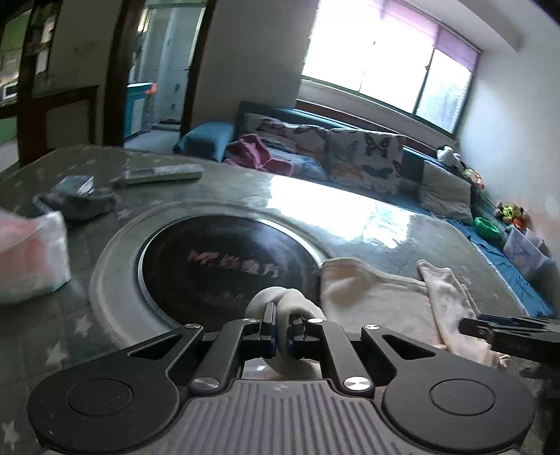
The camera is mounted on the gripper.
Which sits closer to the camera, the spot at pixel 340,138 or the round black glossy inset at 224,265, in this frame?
round black glossy inset at 224,265
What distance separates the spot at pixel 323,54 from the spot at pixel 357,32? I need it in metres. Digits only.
0.48
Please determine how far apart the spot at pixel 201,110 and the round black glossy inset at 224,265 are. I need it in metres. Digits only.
1.89
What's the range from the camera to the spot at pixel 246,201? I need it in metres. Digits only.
0.47
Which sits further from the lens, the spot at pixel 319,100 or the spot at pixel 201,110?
spot at pixel 319,100
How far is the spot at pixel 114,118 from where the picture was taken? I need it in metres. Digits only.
1.81
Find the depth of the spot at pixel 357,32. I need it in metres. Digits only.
1.95
